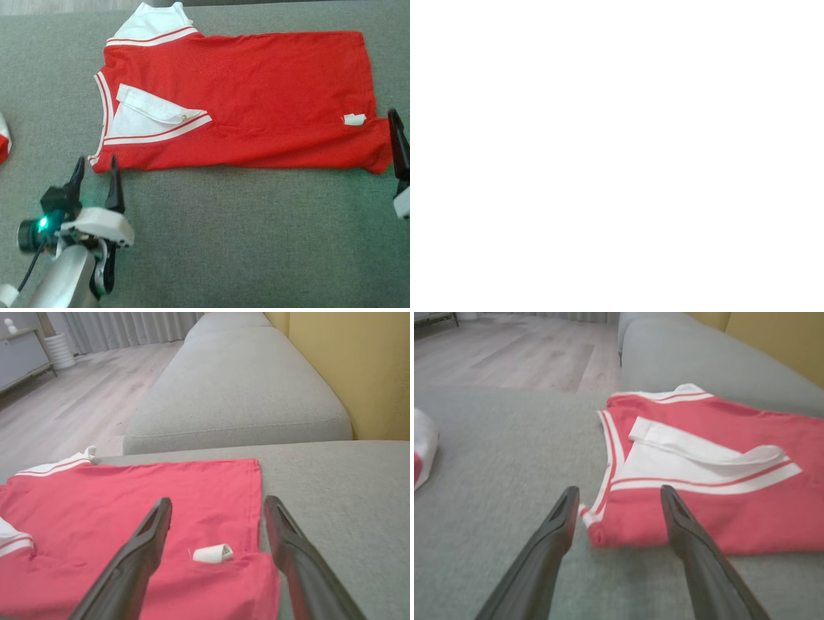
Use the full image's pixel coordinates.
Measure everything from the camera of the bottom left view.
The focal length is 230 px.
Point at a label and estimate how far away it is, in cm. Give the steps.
Pixel: (213, 553)
Endpoints: (193, 559), (232, 551)
Span in the image = sqrt((232 - 193)^2 + (559 - 551)^2) = 40 px
Actual span: about 3.6 cm
Depth = focal length * actual span / span in the image = 230 * 3.6 / 40 = 20.7 cm
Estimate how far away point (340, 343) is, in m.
0.591
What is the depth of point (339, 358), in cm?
60.8
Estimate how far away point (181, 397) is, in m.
0.604
